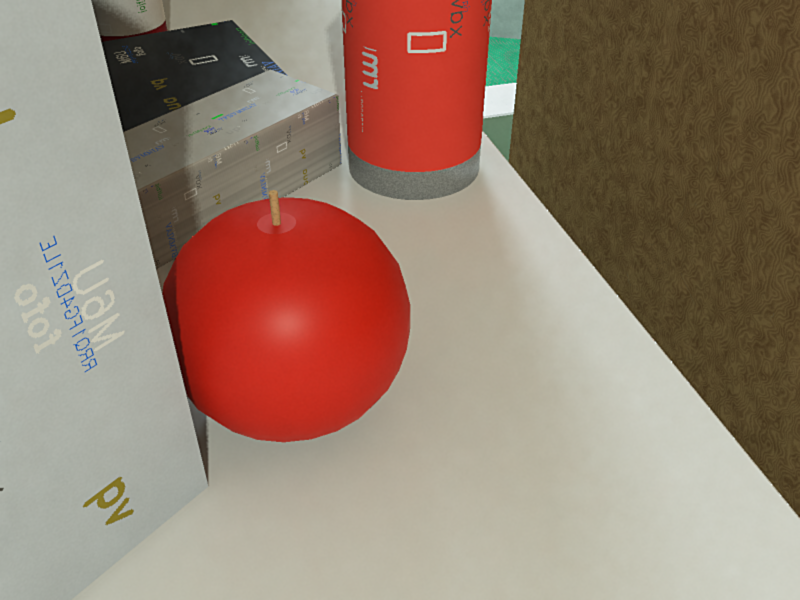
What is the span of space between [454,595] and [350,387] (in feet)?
0.207

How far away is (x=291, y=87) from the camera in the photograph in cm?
37.7

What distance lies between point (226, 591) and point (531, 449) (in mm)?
103

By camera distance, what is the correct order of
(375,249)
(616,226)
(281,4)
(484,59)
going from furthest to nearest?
(616,226)
(281,4)
(484,59)
(375,249)

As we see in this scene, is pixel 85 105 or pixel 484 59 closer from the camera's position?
pixel 85 105

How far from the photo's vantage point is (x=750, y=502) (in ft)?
0.780

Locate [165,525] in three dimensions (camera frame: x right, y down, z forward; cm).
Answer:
(-6.9, 6.6, 23.1)

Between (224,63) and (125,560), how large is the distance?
12.10 inches

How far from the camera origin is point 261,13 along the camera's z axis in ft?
1.852

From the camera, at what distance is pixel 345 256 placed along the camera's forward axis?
22.3 centimetres

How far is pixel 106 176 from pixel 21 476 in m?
0.073

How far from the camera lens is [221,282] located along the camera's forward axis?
0.215 meters

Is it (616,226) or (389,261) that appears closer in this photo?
(389,261)

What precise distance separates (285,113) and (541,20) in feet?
2.005

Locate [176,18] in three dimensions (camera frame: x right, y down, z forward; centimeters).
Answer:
(-15.8, -19.9, 55.6)

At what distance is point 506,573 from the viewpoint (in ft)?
0.719

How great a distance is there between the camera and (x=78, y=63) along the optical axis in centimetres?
15.2

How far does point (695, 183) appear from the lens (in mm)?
665

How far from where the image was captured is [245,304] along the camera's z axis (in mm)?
211

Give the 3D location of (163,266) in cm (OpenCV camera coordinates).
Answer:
(-9.9, -1.4, 32.9)

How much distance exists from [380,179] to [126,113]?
0.138 meters

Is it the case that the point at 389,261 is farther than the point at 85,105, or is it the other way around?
the point at 389,261

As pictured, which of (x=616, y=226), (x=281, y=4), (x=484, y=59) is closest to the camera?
(x=484, y=59)
